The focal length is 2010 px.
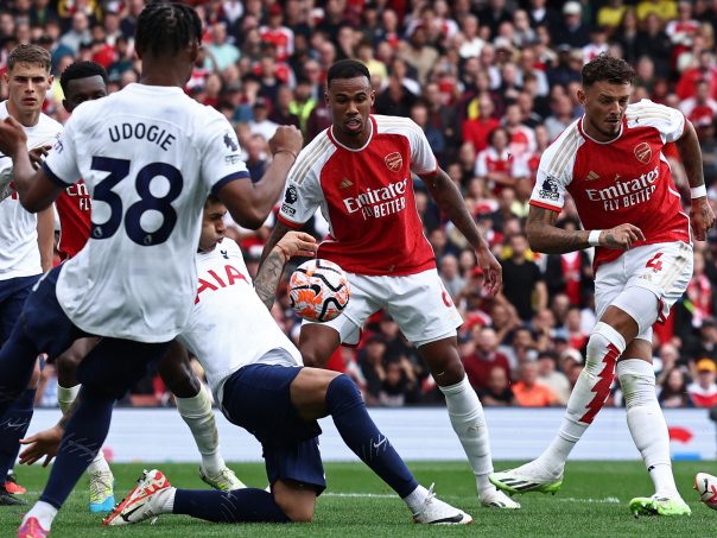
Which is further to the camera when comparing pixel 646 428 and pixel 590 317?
pixel 590 317

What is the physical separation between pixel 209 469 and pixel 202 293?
2.66 meters

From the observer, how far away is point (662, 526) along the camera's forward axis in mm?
10377

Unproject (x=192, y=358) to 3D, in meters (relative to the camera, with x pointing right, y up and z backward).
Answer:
(-2.21, -1.19, -26.77)

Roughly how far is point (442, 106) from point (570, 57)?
347 centimetres

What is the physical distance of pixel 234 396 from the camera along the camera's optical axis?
10.2m

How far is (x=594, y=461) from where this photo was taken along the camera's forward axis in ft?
76.8

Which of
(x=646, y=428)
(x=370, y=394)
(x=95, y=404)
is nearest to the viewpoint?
(x=95, y=404)

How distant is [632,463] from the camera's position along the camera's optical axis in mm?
22691

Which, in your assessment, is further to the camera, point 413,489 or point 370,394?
point 370,394

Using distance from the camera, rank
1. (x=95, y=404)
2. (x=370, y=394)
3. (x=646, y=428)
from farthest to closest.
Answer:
(x=370, y=394)
(x=646, y=428)
(x=95, y=404)

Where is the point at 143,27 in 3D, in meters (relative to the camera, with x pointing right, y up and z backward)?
(-0.96, 1.07, -8.95)

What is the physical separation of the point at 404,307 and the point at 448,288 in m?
14.3

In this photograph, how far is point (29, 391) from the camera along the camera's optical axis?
46.0 feet

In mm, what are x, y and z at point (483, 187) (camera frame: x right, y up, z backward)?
(1906, 1246, -30559)

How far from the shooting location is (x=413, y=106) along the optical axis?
31.9 m

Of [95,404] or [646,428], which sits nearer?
[95,404]

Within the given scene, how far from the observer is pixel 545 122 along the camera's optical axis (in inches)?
1309

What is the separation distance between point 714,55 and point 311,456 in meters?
28.4

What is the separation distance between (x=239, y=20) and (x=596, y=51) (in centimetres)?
657

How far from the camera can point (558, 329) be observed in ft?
90.4

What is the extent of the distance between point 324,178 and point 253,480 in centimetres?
583

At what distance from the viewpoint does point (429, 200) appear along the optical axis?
99.7ft
